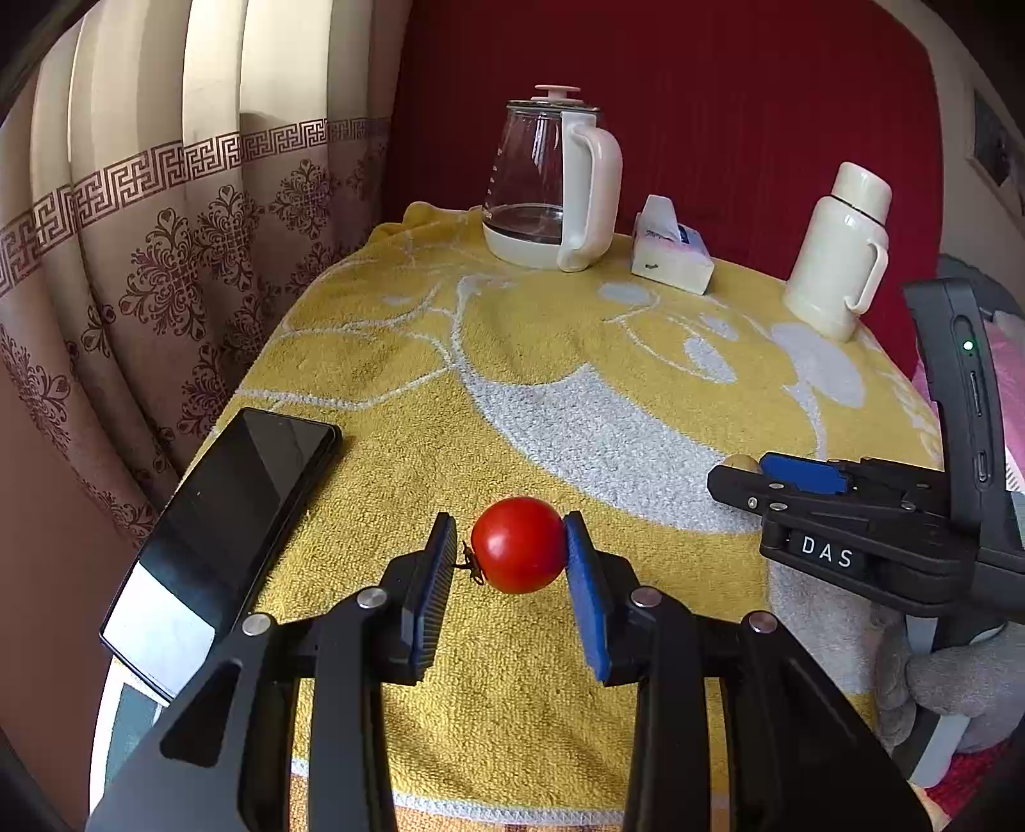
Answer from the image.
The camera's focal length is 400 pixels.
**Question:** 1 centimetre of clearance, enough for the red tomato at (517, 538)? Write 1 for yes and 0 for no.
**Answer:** 0

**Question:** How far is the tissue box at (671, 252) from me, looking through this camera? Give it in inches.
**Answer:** Roughly 15.0 inches.

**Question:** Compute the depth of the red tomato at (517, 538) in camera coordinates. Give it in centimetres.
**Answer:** Roughly 10.4 centimetres.

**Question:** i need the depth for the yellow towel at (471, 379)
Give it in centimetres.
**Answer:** Roughly 24.7 centimetres.

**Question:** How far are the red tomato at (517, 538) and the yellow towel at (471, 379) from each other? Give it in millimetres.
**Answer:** Roughly 157 millimetres.

